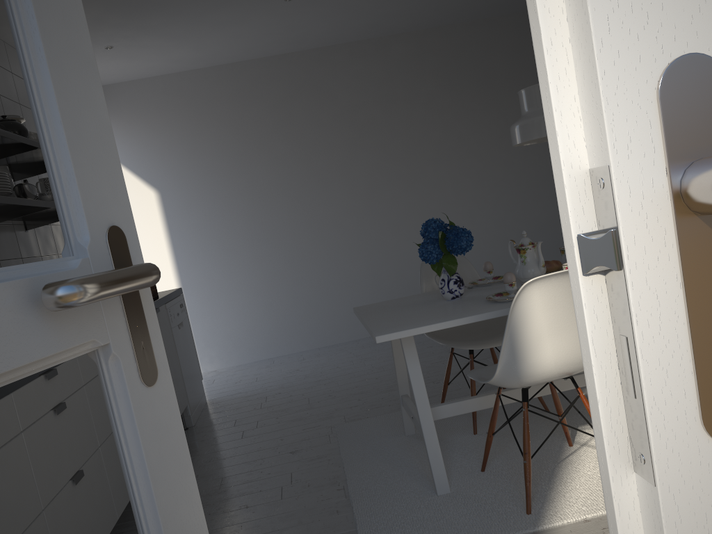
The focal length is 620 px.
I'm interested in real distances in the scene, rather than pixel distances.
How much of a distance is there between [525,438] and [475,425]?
74 centimetres

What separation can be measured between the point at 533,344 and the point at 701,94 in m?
1.72

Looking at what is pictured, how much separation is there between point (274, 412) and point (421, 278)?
1351 mm

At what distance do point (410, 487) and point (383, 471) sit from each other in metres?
0.23

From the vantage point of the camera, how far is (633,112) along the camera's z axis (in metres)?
0.33

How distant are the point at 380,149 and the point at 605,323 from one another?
5.25m

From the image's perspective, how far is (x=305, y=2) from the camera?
4188 mm

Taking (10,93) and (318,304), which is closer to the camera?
(10,93)

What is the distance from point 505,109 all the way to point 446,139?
0.60 m

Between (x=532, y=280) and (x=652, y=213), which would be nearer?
(x=652, y=213)

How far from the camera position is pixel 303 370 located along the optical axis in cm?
479

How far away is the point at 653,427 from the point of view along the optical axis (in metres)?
0.35

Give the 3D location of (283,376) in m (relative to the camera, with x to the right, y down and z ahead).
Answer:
(-0.56, 0.66, 4.74)

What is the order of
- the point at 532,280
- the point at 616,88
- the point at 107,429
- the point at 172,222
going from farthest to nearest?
the point at 172,222 → the point at 107,429 → the point at 532,280 → the point at 616,88

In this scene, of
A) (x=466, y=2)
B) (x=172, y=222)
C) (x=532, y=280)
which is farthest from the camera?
(x=172, y=222)

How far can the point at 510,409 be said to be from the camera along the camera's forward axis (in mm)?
3070

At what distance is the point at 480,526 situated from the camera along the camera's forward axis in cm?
204

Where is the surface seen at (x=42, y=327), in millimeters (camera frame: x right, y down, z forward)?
(-337, 39, 661)

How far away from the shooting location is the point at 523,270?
260cm

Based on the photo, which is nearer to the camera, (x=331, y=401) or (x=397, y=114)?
(x=331, y=401)

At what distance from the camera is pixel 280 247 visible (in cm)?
545

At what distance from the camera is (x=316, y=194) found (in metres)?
5.44

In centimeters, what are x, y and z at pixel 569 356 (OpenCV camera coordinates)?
(70, 21, 202)
